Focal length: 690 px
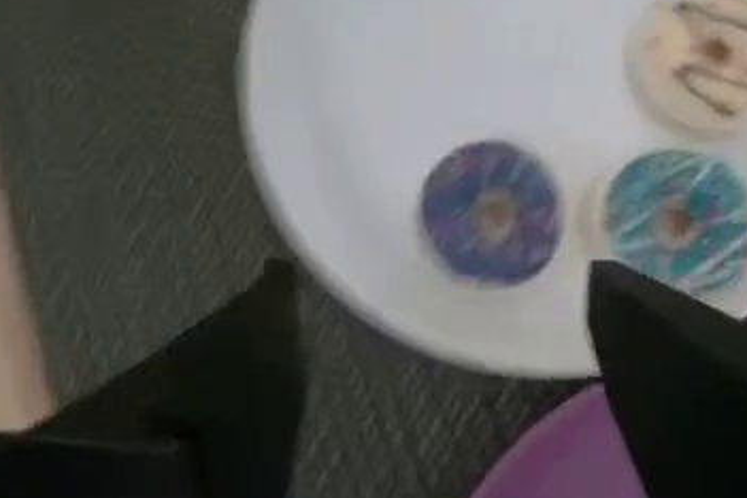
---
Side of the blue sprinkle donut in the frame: right.
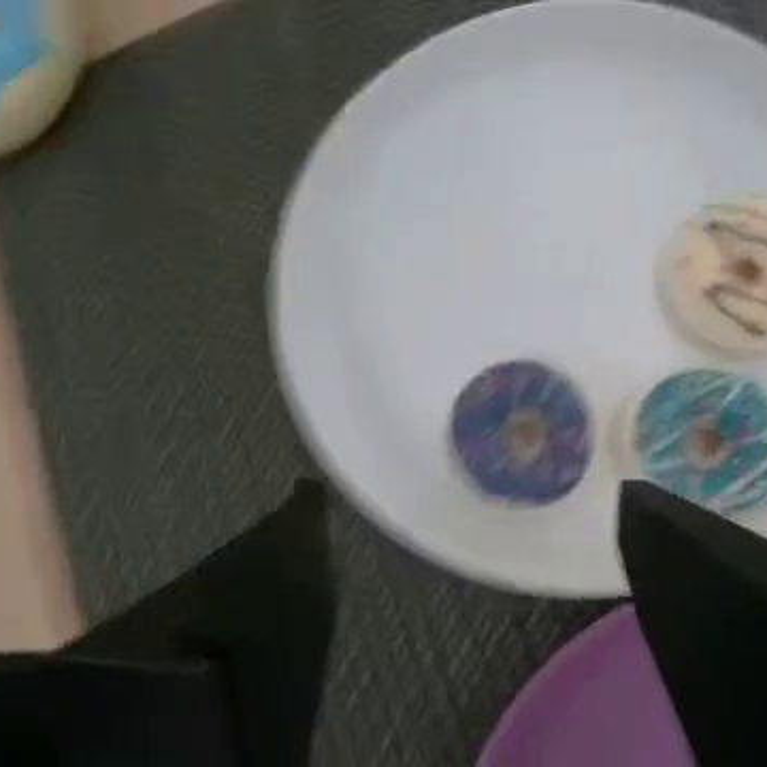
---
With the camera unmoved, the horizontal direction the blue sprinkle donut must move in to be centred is left.
